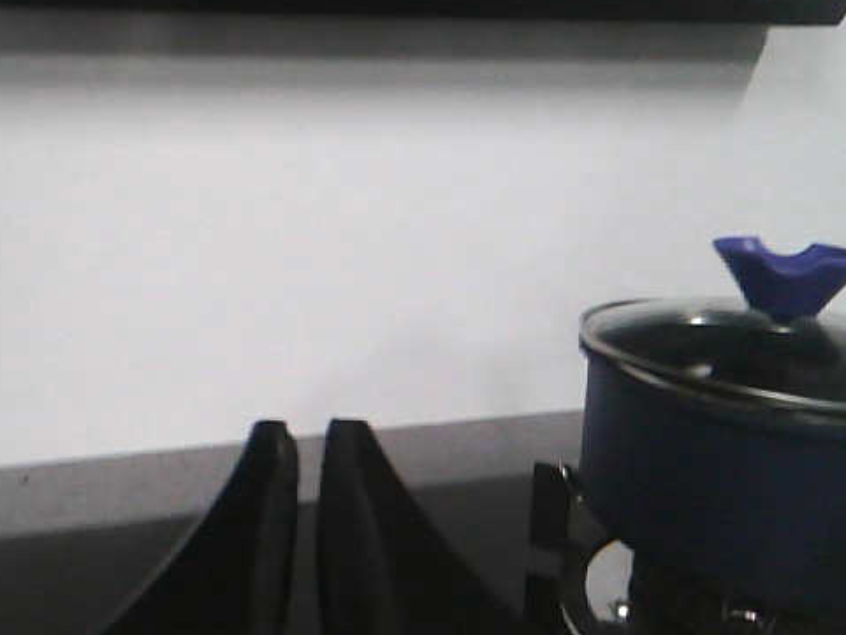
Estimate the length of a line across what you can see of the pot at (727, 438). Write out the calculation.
Physical span ≈ 14.5 cm
Edge pixels: (726, 240), (726, 595)
Apparent span = 595 - 240 = 355 px
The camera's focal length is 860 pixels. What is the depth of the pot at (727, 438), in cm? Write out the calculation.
Distance = focal length * physical span / apparent span = 860 * 14.5 / 355 = 35.1 cm
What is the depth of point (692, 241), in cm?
69.1
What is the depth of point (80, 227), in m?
0.569
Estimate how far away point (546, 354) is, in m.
0.681
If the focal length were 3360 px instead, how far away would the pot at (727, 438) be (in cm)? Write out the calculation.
Distance = focal length * physical span / apparent span = 3360 * 14.5 / 355 = 137.2 cm
